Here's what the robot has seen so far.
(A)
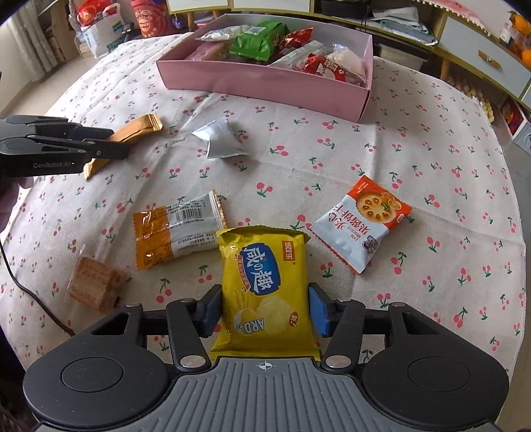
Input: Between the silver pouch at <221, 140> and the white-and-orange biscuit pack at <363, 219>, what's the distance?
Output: Approximately 13.8cm.
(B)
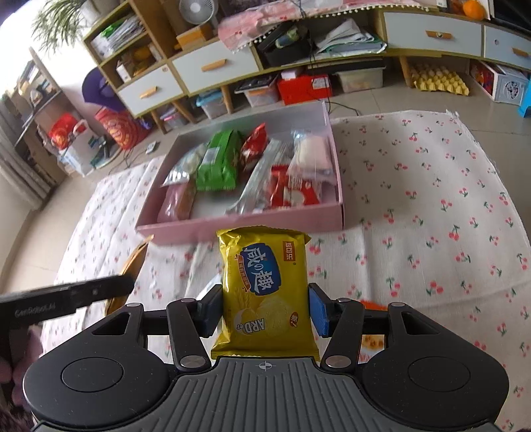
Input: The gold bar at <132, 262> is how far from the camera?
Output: Approximately 19.3cm.
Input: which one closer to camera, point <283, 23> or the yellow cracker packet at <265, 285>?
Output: The yellow cracker packet at <265, 285>.
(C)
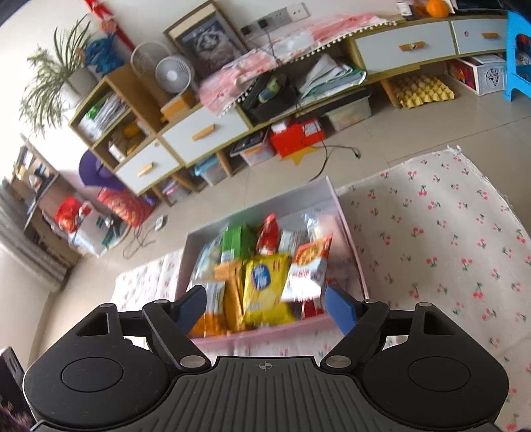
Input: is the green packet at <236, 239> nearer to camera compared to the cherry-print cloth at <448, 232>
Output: No.
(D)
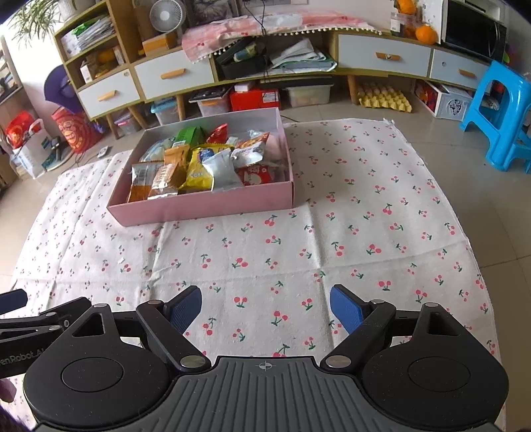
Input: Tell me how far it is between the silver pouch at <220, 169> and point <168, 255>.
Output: Approximately 12.2cm.
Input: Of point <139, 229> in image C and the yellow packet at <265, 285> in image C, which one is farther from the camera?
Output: Point <139, 229> in image C.
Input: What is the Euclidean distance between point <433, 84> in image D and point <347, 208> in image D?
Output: Approximately 123.4cm.
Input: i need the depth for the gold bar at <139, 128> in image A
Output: Approximately 21.9cm.
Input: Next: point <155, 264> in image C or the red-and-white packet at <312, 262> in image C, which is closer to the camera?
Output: The red-and-white packet at <312, 262> in image C.
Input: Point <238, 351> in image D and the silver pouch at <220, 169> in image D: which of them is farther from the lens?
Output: The silver pouch at <220, 169> in image D.
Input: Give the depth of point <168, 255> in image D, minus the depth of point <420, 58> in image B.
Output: -54.7cm.
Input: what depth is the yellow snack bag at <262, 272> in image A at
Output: Approximately 13.3cm.
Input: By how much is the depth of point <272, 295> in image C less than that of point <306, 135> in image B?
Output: 4.4cm.
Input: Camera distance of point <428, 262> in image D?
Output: Approximately 23.7cm.
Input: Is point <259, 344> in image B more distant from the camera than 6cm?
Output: Yes.
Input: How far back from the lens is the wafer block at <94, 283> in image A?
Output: Approximately 15.0cm.
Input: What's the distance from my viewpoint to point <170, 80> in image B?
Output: Approximately 96.6cm.
